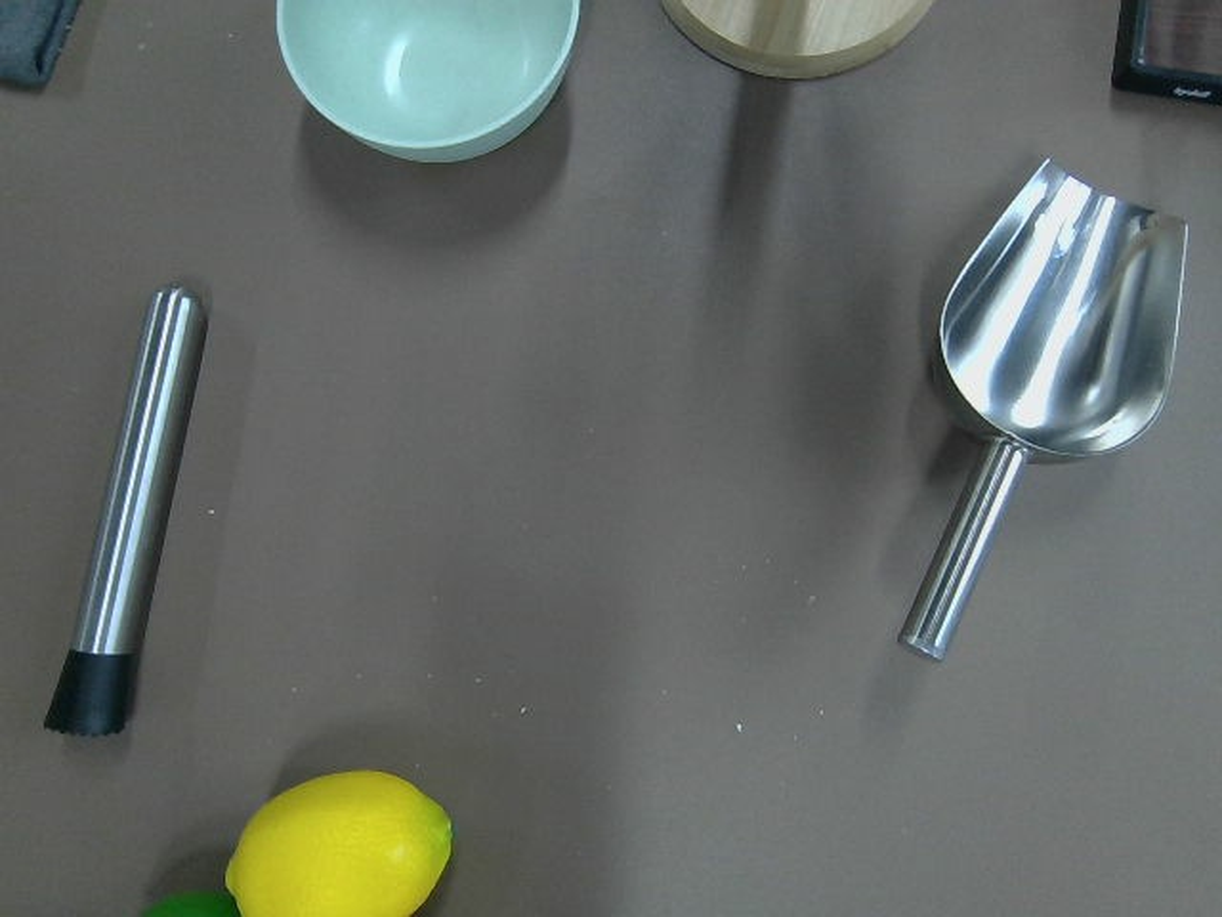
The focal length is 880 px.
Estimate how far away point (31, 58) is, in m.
0.45
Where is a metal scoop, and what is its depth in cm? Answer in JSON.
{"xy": [1039, 365], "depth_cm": 38.4}
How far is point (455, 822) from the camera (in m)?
0.40
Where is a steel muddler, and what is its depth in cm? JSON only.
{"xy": [128, 495], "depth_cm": 40.3}
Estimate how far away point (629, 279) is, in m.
0.42
